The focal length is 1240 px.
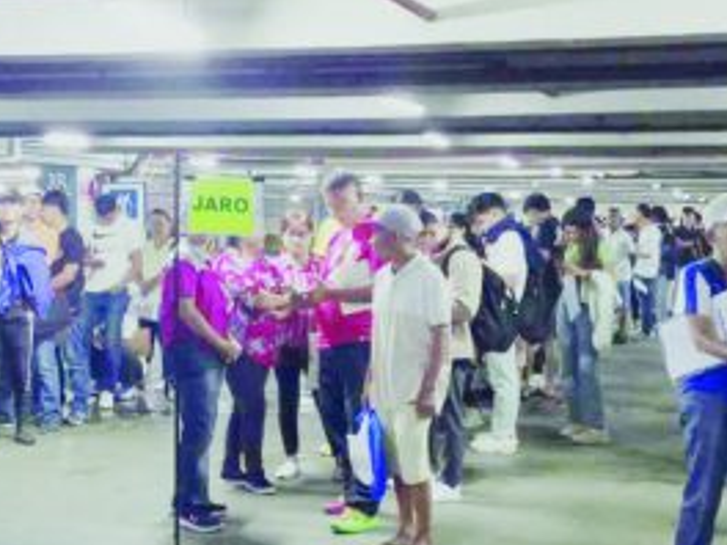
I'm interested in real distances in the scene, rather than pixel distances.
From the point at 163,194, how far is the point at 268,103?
5.36 metres

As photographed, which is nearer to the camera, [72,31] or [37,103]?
[72,31]

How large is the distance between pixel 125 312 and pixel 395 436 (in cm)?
529

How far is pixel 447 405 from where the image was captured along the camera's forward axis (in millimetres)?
7065

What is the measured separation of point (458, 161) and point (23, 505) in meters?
14.2

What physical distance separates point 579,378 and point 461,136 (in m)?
6.59

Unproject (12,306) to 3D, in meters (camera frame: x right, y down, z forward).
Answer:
(-2.61, 0.25, 9.03)

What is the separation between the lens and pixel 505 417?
29.7 ft

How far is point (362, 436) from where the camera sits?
19.9ft

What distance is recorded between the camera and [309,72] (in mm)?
10484

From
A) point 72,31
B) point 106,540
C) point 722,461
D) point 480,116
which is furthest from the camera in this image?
point 480,116

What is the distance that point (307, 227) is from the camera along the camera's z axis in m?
9.06

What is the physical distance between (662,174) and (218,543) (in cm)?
1944

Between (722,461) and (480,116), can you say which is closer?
(722,461)

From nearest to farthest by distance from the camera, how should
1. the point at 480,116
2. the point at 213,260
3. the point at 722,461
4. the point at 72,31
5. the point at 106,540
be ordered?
the point at 722,461
the point at 106,540
the point at 213,260
the point at 72,31
the point at 480,116

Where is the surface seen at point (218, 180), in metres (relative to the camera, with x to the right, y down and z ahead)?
(-0.92, -0.59, 7.86)

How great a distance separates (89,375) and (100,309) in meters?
0.57

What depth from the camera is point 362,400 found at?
702 cm

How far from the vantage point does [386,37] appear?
320 inches

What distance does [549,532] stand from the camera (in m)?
6.70

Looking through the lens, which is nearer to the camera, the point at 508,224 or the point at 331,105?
the point at 508,224

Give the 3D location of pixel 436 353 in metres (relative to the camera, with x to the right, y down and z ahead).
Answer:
(0.33, 0.37, 5.67)

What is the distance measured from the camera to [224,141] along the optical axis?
1668cm
